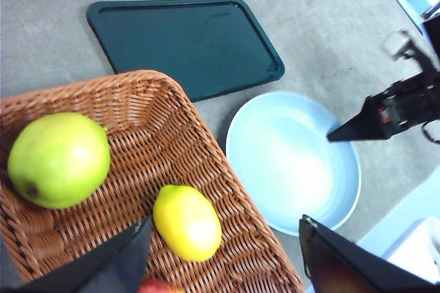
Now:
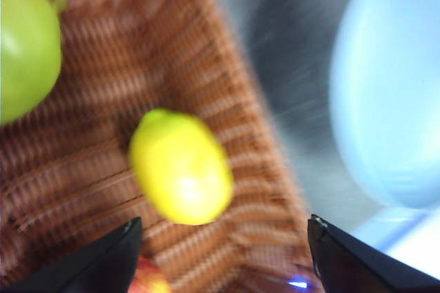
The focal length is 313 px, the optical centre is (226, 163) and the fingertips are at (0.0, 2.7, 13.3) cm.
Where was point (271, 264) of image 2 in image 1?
[262, 290]
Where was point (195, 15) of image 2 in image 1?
[188, 122]
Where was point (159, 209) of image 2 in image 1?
[176, 248]
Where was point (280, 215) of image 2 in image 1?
[263, 247]
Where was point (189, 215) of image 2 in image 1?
[198, 249]
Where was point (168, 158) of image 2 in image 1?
[180, 211]
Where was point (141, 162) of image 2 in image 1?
[161, 216]
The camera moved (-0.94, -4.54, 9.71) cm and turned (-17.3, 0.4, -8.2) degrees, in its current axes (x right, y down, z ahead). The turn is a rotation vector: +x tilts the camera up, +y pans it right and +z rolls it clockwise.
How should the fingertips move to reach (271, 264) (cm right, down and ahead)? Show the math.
Match in image 1: (262, 290)
Lens distortion: small
Without the rotation = (262, 290) rotated by (17.3, -0.4, 8.2) degrees = (247, 193)
Parallax in y = 193 - 264 = -71 px
Pixels from centre = 193 - 163 = 30 px
Depth = (focal length × move down - pixels from centre × move ahead) / parallax = (313 × (-4.54) - 30 × 9.71) / (-71) = (-1421.02 - 291.3) / (-71) = -1712.32 / (-71) = 24.1 cm
Right of the camera = (x - centre x) × depth / focal length = (271 - 226) × 24.1 / 313 = 3.5 cm
Down from the camera = (y - centre y) × depth / focal length = (264 - 163) × 24.1 / 313 = 7.8 cm
Offset = (right, down, depth) - fingertips = (3.5, 7.8, 24.1) - (0.0, 2.7, 13.3) = (3.5, 5.1, 10.8) cm
If I closed now, would that point be between the fingertips? no
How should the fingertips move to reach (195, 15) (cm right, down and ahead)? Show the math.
Match in image 1: (188, 122)
Lens distortion: small
Without the rotation = (188, 122) rotated by (17.3, -0.4, 8.2) degrees = (196, 13)
Parallax in y = 13 - 15 = -2 px, too small to triangulate
Estimated depth ≈ 20.9 cm
Right of the camera = (x - centre x) × depth / focal length = (195 - 226) × 20.9 / 313 = -2.1 cm
Down from the camera = (y - centre y) × depth / focal length = (15 - 163) × 20.9 / 313 = -9.9 cm
Offset = (right, down, depth) - fingertips = (-2.1, -9.9, 20.9) - (0.0, 2.7, 13.3) = (-2.1, -12.6, 7.6) cm
If I closed now, would that point be between the fingertips? no
